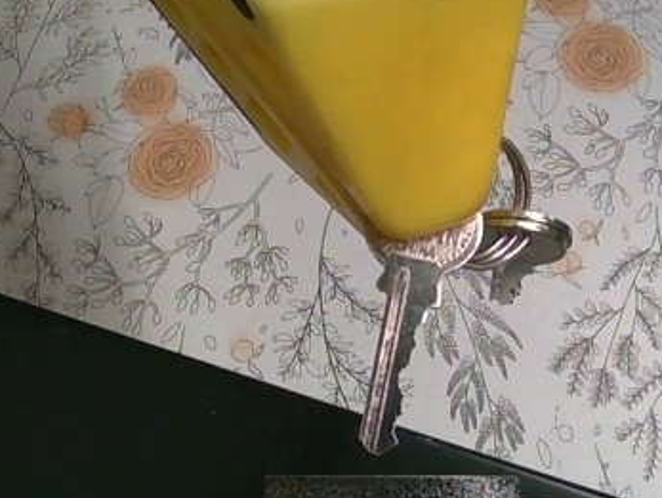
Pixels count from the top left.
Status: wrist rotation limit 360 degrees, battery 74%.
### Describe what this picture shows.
A yellow tapered object covers the top of a bunch of keys on a ring, seen over a flower-patterned surface with a dark area below.

### The key near x=397, y=332 and point x=103, y=294: distance? Answer in a sentence.
A string stretched from the key near x=397, y=332 to point x=103, y=294 would measure 24.3 centimetres.

### What's the length of the vector from point x=35, y=178 to point x=33, y=33? Tell me briefly.
Straight-line distance, point x=35, y=178 to point x=33, y=33: 8.5 centimetres.

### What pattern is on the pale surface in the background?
It has a floral pattern with orange blooms and thin, dark leafy sprigs.

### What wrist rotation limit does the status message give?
360 degrees

### In this image, is point x=460, y=472 over 4.7 centimetres away from the camera? Return a boolean.
true

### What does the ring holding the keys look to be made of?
It looks like shiny metal.

### I want to know how far point x=10, y=468 is from point x=460, y=472. Tell me briefly.
The Euclidean distance from point x=10, y=468 to point x=460, y=472 measures 6.7 centimetres.

